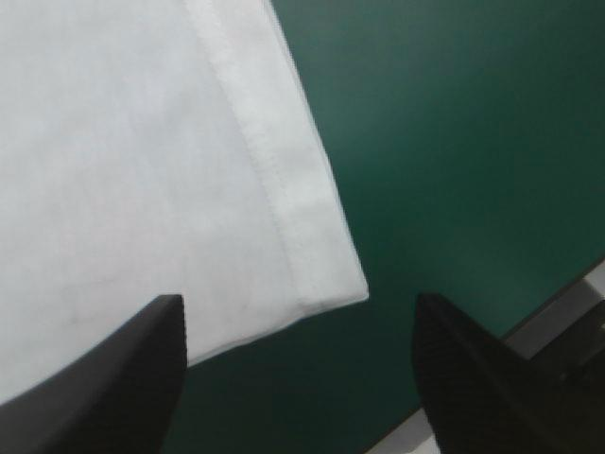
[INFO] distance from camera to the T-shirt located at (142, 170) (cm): 15.4
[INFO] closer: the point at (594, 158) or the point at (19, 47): point at (19, 47)
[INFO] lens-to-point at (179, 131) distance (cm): 15.2
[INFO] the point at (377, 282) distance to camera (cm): 17.4
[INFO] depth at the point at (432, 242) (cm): 17.1
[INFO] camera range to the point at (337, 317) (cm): 17.6
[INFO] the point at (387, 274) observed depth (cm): 17.3
